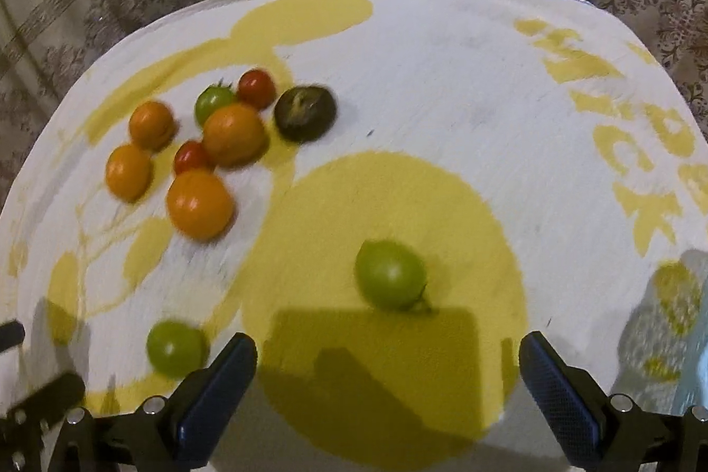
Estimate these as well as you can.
which way does the dark brown wrinkled fruit located at (305,111) move in the image to get to the green tomato located at (390,271), up or down?
down
Picture-wise, does getting the orange located at (199,202) to the dark brown wrinkled fruit located at (305,111) require moving it down or up?
up
Keeping the orange located at (199,202) where it is, which way must the green tomato located at (390,271) be moved to reach it, right or left?
left
Compared with 5 cm, is the green tomato located at (390,271) narrower?
yes
